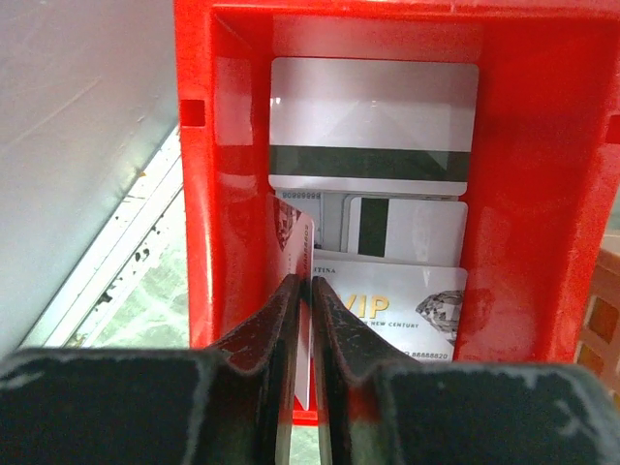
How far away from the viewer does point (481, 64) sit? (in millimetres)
about 151 mm
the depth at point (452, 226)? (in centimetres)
about 18 cm
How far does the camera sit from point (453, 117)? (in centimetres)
about 16 cm
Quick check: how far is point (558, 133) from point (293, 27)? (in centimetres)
about 9 cm
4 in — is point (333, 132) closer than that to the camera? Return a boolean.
false
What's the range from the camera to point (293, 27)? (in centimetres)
about 12 cm
